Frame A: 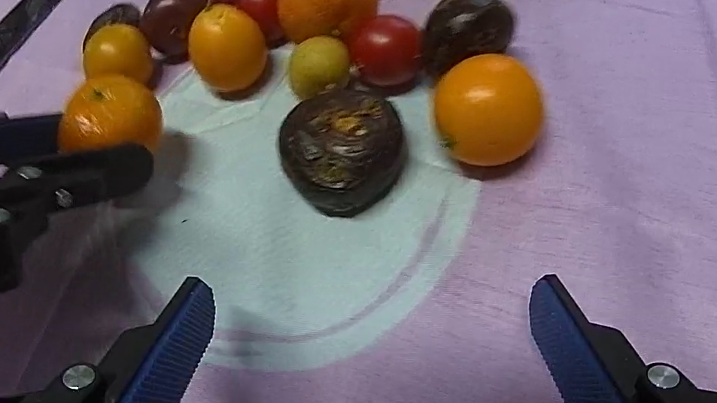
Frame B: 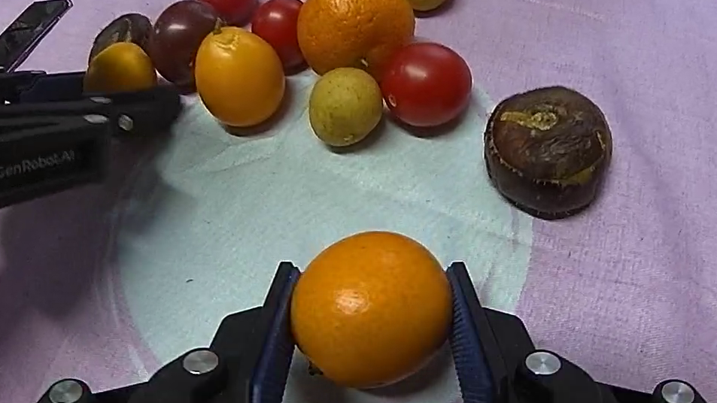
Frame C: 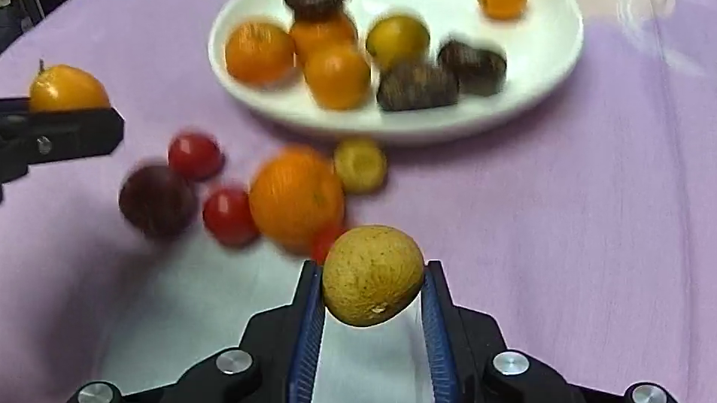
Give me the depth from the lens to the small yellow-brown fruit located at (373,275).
The small yellow-brown fruit located at (373,275) sits about 110 mm away.
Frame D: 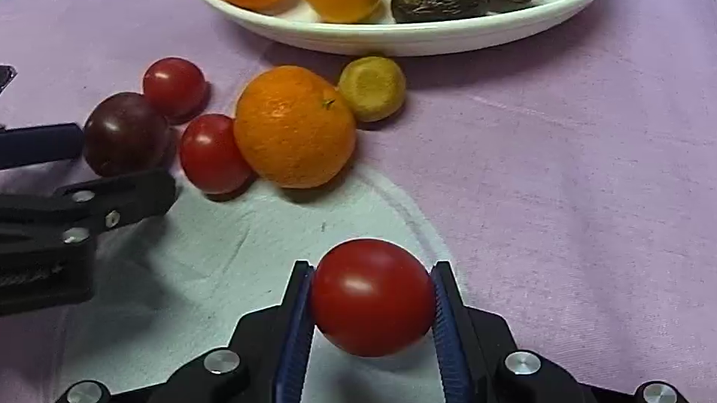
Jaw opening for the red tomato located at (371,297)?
The red tomato located at (371,297): about 30 mm.
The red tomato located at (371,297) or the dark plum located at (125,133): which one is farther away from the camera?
The dark plum is further away.
